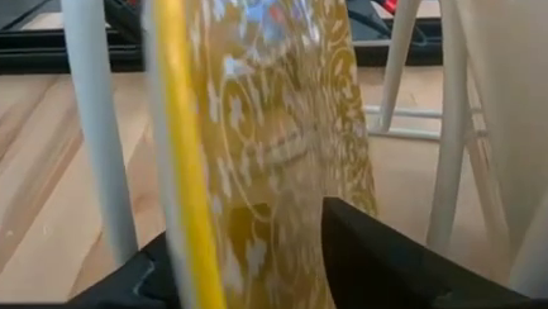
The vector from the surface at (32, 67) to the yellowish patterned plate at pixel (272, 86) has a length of 38.8 cm.
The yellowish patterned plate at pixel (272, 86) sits 10.2 cm from the camera.
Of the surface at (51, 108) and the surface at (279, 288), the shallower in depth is the surface at (279, 288).
